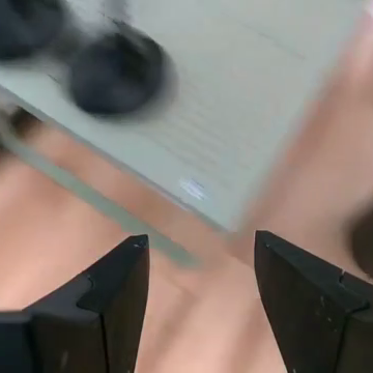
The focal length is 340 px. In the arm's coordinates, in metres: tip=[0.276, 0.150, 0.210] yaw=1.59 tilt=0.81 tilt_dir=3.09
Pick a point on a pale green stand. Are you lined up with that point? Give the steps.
Pale green stand: pixel (254, 94)
Going straight down, the gripper lands at: (167, 315)
Error right in the picture ≈ 0.045 m
Error up in the picture ≈ 0.117 m
Picture right, in the arm's axes = (cos(yaw), sin(yaw)) = (cos(1.59), sin(1.59)) = (-0.019, 1.000)
Picture up, in the arm's axes = (-sin(yaw), cos(yaw)) = (-1.000, -0.019)
Move = error right × picture right + error up × picture up = 0.045 × (-0.019, 1.000) + 0.117 × (-1.000, -0.019) = (-0.118, 0.043) m
New position = tip + move = (0.276, 0.150) + (-0.118, 0.043) = (0.158, 0.193) m
Length of the move = √((-0.118)² + 0.043²) = 0.126 m
Lined up (within 0.02 m)? 0.126 ≥ 0.02, so no
